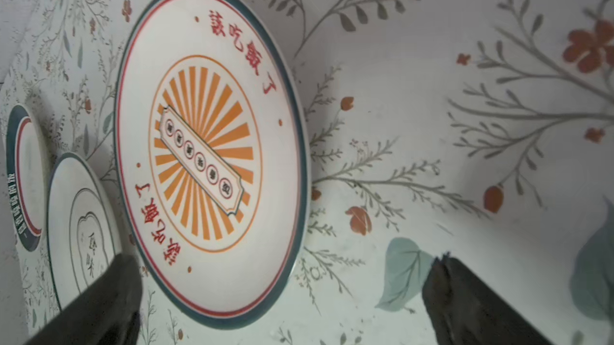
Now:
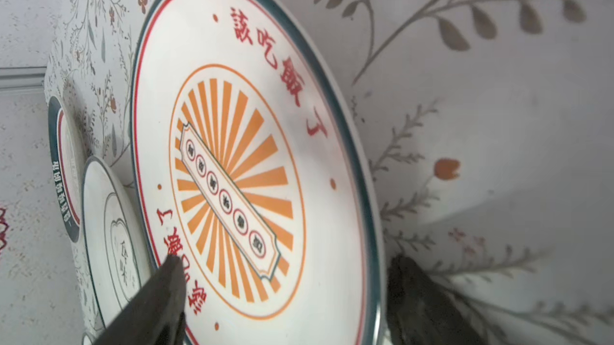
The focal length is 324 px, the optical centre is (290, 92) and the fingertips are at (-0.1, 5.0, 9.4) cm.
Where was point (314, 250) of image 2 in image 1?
[268, 178]
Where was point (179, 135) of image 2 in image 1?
[159, 117]
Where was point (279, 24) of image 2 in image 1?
[246, 18]
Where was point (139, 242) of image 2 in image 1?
[114, 223]
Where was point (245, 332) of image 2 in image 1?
[213, 264]
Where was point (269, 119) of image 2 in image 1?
[236, 89]
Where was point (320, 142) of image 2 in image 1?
[271, 96]
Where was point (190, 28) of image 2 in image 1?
[175, 29]
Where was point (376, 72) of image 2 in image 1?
[307, 49]
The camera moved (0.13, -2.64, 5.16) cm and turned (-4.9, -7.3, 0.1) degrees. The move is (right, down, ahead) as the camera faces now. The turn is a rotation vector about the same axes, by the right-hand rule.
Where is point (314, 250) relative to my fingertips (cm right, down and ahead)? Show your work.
In image 1: (268, 178)
Lens distortion: small
Without the rotation = (268, 178) rotated by (4.9, 7.3, -0.1) degrees = (310, 149)
Parallax in y = 149 - 250 = -101 px
Pixels from centre = 149 - 92 = 57 px
Depth = (focal length * move down - pixels from centre * move ahead) / parallax = (324 * (-2.64) - 57 * 5.16) / (-101) = (-855.36 - 294.12) / (-101) = -1149.48 / (-101) = 11.4 cm
Right of the camera: about 0.8 cm
Down from the camera: about 5.2 cm
Offset = (right, down, depth) - fingertips = (0.8, 5.2, 11.4) - (-0.1, 5.0, 9.4) = (0.9, 0.2, 2.0) cm
Between the fingers? no
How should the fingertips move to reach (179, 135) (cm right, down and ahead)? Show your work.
In image 1: (159, 117)
Lens distortion: small
Without the rotation = (159, 117) rotated by (4.9, 7.3, -0.1) degrees = (205, 89)
Parallax in y = 89 - 135 = -46 px
Pixels from centre = 89 - 92 = -3 px
Depth = (focal length * move down - pixels from centre * move ahead) / parallax = (324 * (-2.64) - (-3) * 5.16) / (-46) = (-855.36 - (-15.48)) / (-46) = -839.88 / (-46) = 18.3 cm
Right of the camera = (x - centre x) * depth / focal length = (179 - 290) * 18.3 / 324 = -6.3 cm
Down from the camera = (y - centre y) * depth / focal length = (135 - 92) * 18.3 / 324 = 2.4 cm
Offset = (right, down, depth) - fingertips = (-6.3, 2.4, 18.3) - (-0.1, 5.0, 9.4) = (-6.2, -2.6, 8.9) cm
Between the fingers? no
